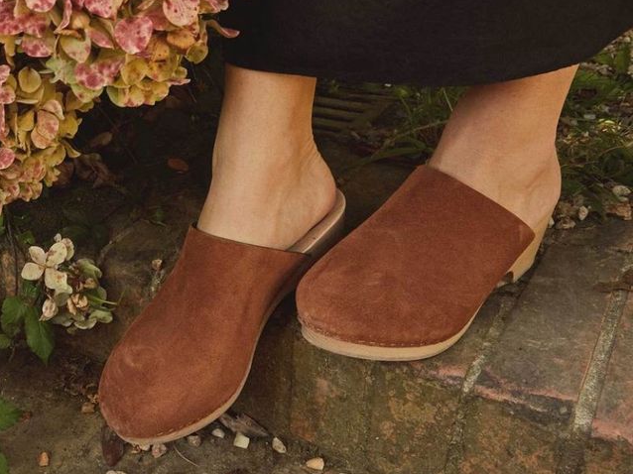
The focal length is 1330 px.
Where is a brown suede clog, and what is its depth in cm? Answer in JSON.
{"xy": [201, 332], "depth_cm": 93.6}
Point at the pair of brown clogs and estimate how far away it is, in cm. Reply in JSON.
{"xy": [333, 296], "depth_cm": 92.0}
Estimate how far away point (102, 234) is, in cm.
109.7
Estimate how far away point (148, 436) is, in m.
0.935
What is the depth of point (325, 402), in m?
0.990
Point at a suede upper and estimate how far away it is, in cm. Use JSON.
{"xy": [413, 267], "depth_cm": 93.0}
